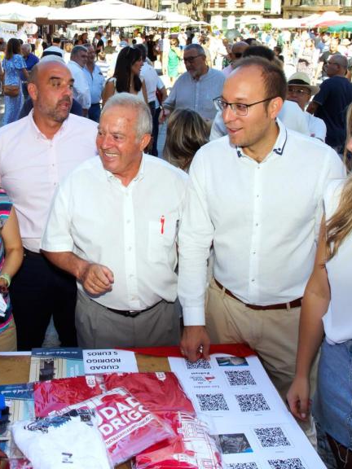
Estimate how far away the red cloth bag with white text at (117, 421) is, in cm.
166.0
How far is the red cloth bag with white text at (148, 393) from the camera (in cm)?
194.9
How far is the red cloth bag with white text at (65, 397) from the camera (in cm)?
191.2
